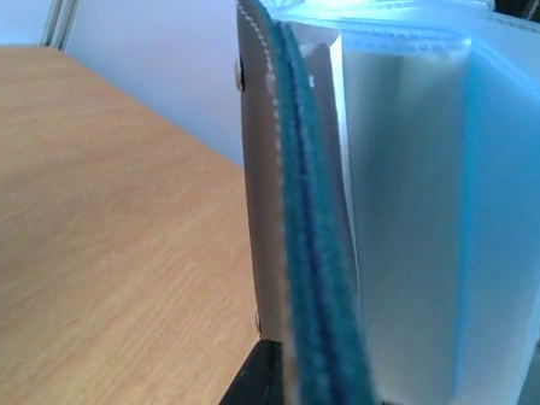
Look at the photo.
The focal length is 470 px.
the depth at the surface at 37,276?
41.2 cm
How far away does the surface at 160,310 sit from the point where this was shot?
44.4 cm
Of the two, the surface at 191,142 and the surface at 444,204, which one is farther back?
The surface at 191,142
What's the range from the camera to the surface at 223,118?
79.6 cm
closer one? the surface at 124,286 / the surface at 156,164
The surface at 124,286
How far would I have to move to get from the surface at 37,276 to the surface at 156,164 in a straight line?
27.8 cm
